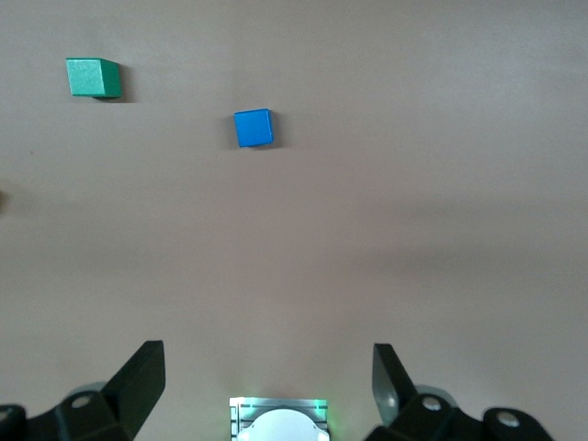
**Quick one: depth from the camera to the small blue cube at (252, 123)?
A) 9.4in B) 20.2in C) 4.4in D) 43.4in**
B)

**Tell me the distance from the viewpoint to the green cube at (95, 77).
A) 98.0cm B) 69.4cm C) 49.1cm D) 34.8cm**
C)

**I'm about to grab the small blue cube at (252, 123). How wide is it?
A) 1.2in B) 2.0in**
B)

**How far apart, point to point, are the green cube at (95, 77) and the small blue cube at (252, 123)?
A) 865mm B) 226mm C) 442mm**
B)

